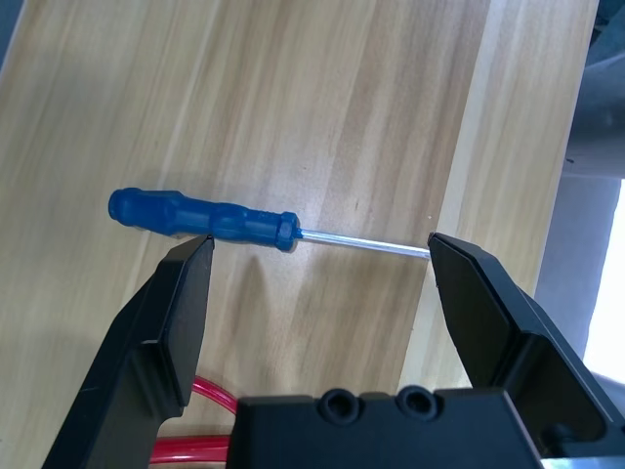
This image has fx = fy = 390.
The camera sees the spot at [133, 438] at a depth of 74 millimetres.
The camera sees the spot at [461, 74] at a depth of 198 millimetres.
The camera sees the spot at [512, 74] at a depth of 197 millimetres.
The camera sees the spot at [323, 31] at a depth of 202 millimetres.
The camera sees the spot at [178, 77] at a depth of 204 millimetres.
